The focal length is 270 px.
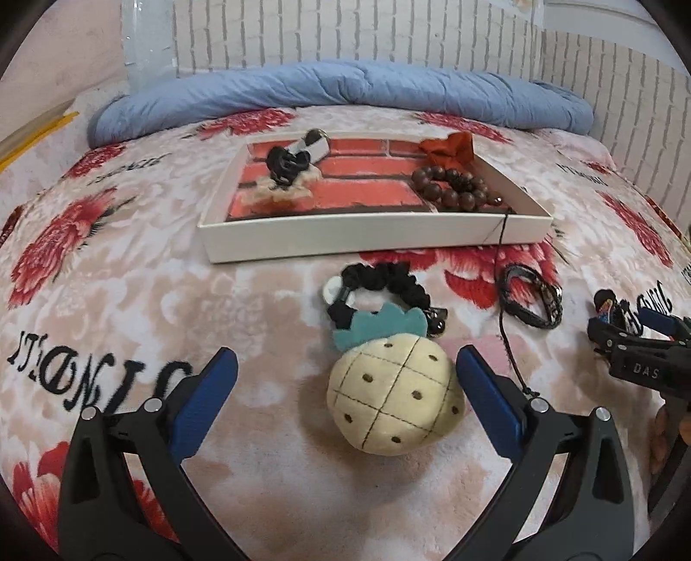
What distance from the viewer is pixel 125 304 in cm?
15.8

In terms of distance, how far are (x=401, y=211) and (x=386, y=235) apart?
6.9cm

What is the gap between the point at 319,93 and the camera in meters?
0.64

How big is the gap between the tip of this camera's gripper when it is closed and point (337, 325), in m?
0.03

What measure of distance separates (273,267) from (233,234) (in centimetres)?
4.0

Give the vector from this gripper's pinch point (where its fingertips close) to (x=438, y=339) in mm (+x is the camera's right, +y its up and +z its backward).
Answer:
(59, -6, -27)

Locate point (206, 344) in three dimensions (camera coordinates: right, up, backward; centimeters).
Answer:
(-8.6, -4.3, -14.6)

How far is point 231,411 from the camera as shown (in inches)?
4.64

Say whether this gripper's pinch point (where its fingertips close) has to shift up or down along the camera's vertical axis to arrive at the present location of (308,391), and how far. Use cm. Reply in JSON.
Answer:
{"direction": "down", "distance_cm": 2.7}

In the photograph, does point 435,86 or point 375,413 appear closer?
point 375,413

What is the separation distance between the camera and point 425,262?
8.15 inches

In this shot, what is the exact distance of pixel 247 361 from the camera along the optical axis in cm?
14.1

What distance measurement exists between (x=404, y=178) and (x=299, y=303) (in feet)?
0.72

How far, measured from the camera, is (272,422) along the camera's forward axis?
0.381 feet

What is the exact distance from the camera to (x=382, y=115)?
0.59 metres

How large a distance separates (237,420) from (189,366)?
4.7 cm

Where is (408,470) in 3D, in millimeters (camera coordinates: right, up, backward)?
(31, -94, -100)

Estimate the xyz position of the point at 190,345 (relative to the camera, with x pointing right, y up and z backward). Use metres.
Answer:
(-0.097, -0.044, -0.144)

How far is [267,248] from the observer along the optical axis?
186mm

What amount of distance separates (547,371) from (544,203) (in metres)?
0.30

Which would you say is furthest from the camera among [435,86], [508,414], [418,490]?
[435,86]

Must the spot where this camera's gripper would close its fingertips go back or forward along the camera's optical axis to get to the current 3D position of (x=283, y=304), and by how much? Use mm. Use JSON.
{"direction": "forward", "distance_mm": 42}

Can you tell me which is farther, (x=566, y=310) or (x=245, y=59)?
(x=245, y=59)

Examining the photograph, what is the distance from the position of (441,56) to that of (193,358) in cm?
138.7

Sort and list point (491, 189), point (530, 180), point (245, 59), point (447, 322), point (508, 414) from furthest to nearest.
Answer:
1. point (245, 59)
2. point (530, 180)
3. point (491, 189)
4. point (447, 322)
5. point (508, 414)

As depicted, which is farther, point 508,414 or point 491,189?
point 491,189

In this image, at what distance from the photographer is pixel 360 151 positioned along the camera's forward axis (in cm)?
36.9
